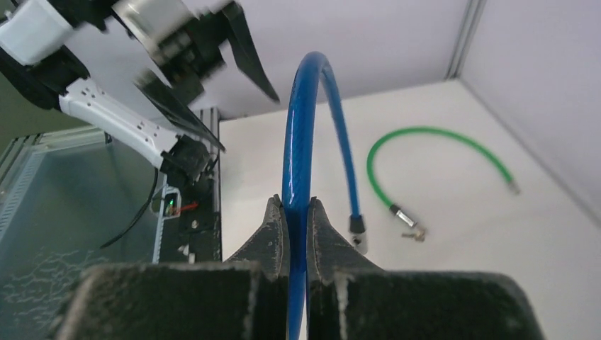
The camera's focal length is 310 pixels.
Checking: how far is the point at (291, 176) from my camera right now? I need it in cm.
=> ~12.1 centimetres
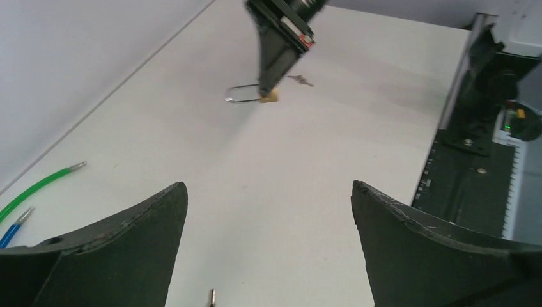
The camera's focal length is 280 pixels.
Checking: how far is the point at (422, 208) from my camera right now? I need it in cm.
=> ~42.2 centimetres
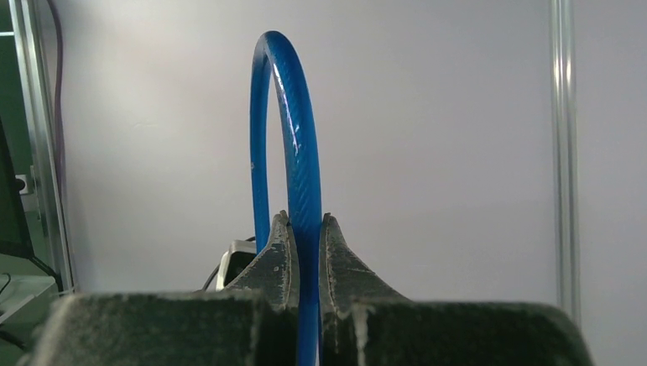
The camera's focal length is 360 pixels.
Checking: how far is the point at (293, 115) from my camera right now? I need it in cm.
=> ~11.8 centimetres
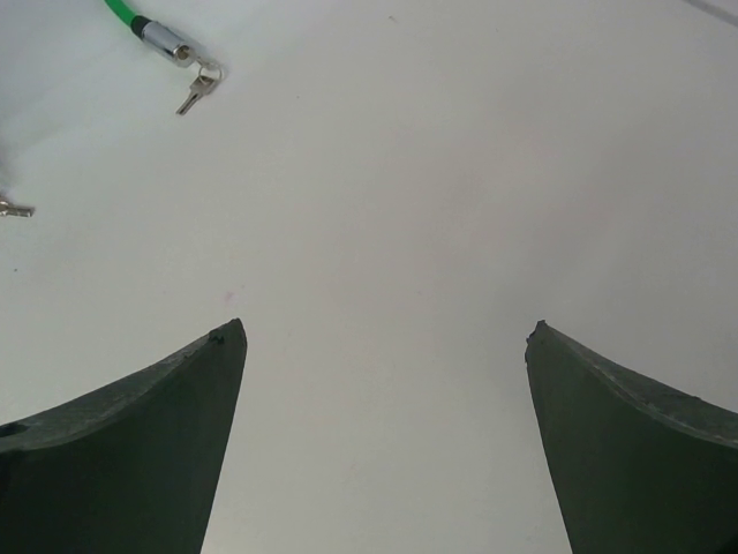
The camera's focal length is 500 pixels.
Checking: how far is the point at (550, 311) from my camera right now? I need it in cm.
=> ~32.0 centimetres
